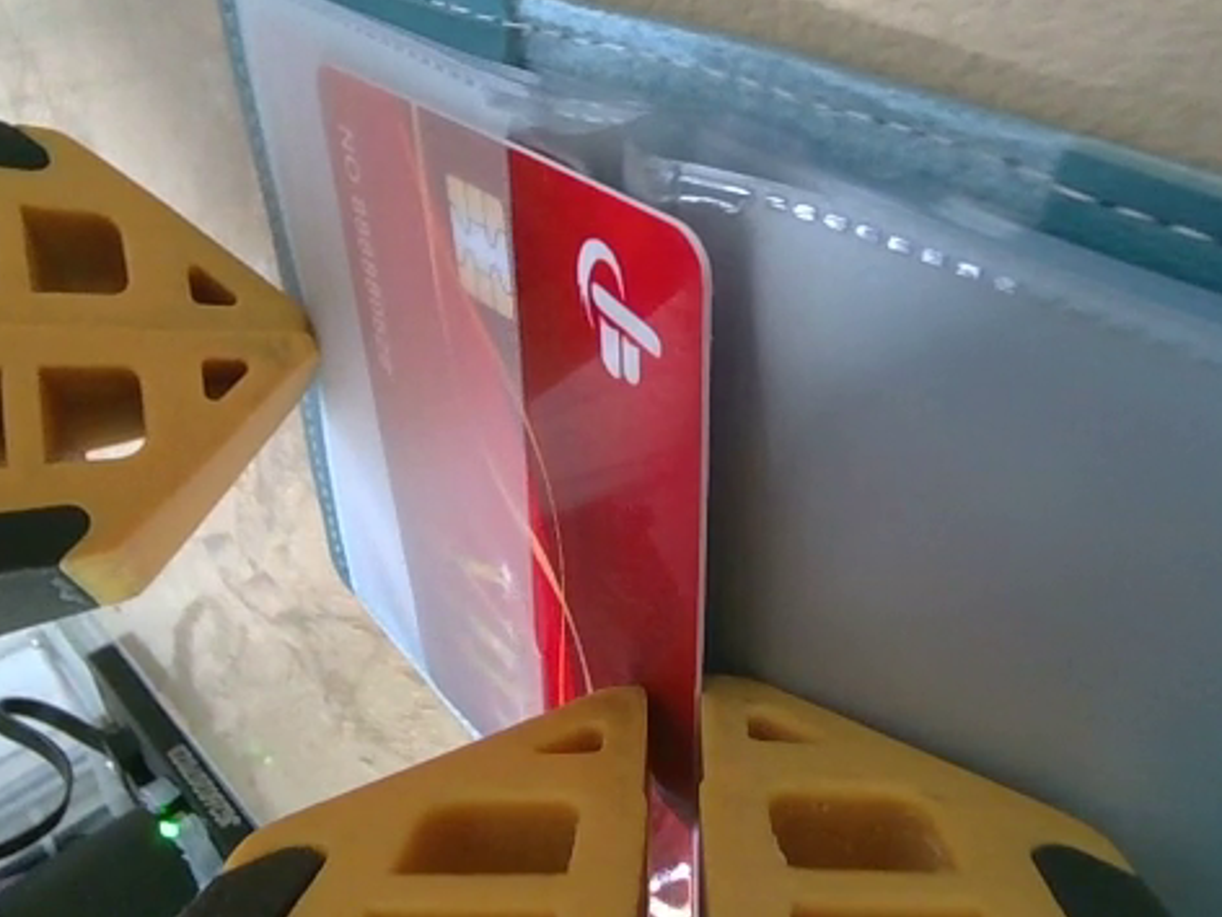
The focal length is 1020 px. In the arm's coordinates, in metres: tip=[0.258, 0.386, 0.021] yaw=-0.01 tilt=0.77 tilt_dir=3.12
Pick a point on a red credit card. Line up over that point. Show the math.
Red credit card: at (614, 446)
Where the gripper would land: (710, 705)
Offset right in the image ~ -0.005 m
Offset up in the image ~ 0.030 m
Image right, in the arm's axes = (cos(yaw), sin(yaw)) = (cos(-0.01), sin(-0.01)) = (1.000, -0.010)
Image up, in the arm's axes = (-sin(yaw), cos(yaw)) = (0.010, 1.000)
Move = offset right * image right + offset up * image up = -0.005 * (1.000, -0.010) + 0.030 * (0.010, 1.000) = (-0.005, 0.030) m
Target = tip + move = (0.258, 0.386) + (-0.005, 0.030) = (0.253, 0.416) m
Length of the move = sqrt((-0.005)**2 + 0.030**2) = 0.030 m
Already lined up (within 0.02 m)? 0.030 >= 0.02, so no
